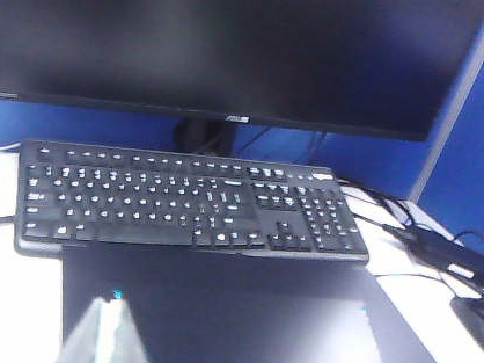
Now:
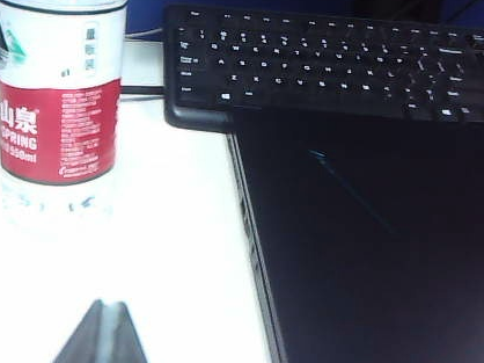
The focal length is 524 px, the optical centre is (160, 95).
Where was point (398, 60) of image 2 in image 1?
[195, 192]
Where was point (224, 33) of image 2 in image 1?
[66, 169]
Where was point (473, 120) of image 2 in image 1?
[238, 243]
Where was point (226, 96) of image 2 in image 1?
[62, 230]
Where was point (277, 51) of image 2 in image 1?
[106, 186]
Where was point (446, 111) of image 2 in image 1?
[221, 236]
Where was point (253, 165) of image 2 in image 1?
[68, 306]
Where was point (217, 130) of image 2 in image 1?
[54, 257]
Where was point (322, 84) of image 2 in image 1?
[137, 215]
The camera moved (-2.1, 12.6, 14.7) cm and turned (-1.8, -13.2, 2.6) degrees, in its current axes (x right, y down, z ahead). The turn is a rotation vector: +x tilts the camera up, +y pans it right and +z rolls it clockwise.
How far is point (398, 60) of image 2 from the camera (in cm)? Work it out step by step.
Same point in image 1: (195, 192)
Lens distortion: small
With the camera's turn undone = (195, 192) rotated by (1.8, 13.2, -2.6) degrees = (324, 174)
Disparity in y = 174 - 60 = 114 px
Pixels from centre = 174 - 95 = 79 px
Depth = (focal length · move down - pixels from centre · move ahead) / disparity = (524 · 12.6 - 79 · 14.7) / 114 = (6602.4 - 1161.3) / 114 = 5441.1 / 114 = 47.7 cm
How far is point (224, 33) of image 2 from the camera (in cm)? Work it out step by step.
Same point in image 1: (66, 169)
Lens distortion: small
With the camera's turn undone = (66, 169) rotated by (1.8, 13.2, -2.6) degrees = (191, 153)
Disparity in y = 153 - 33 = 120 px
Pixels from centre = 153 - 95 = 58 px
Depth = (focal length · move down - pixels from centre · move ahead) / disparity = (524 · 12.6 - 58 · 14.7) / 120 = (6602.4 - 852.6) / 120 = 5749.8 / 120 = 47.9 cm
